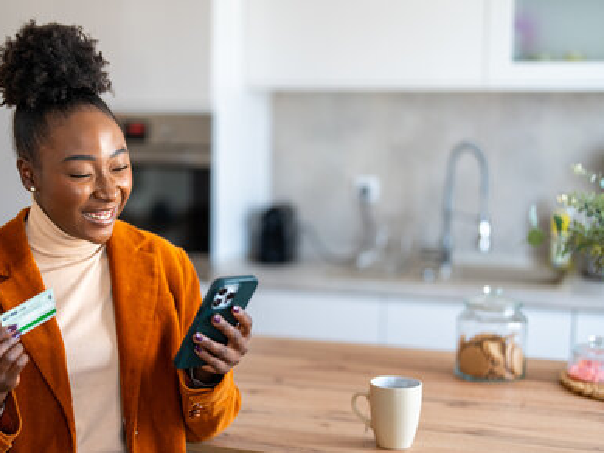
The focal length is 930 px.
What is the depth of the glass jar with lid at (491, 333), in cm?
187.9
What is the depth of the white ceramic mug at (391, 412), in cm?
150.3
